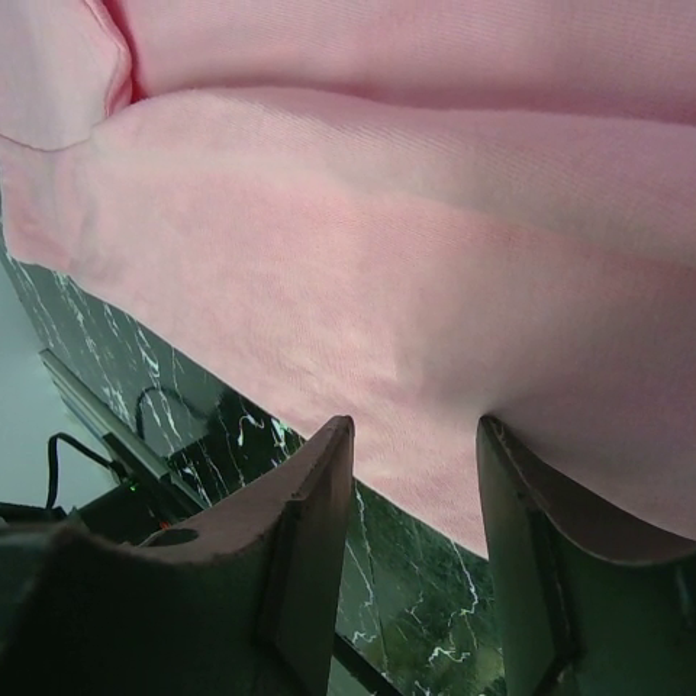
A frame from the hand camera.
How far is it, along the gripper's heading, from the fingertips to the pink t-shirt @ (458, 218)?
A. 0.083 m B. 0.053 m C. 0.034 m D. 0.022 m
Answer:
D
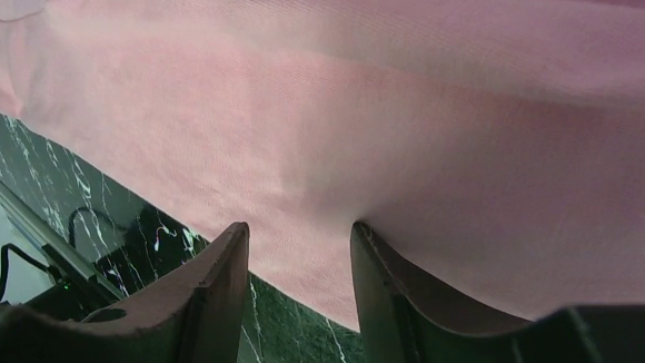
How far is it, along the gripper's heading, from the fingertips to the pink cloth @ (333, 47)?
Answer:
0.019 m.
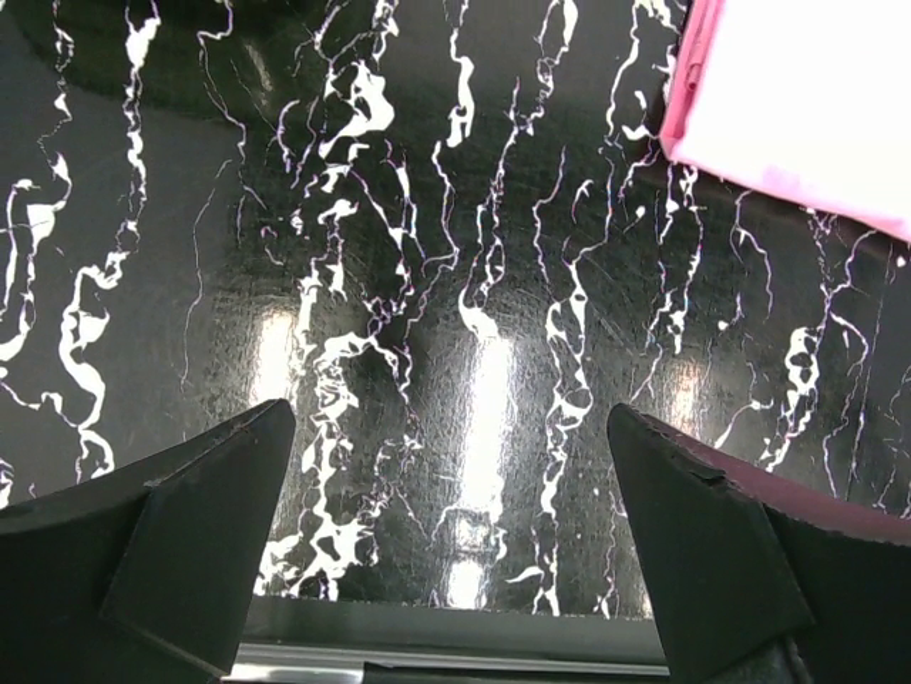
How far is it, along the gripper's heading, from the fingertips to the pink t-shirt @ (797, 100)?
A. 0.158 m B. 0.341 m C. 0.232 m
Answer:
C
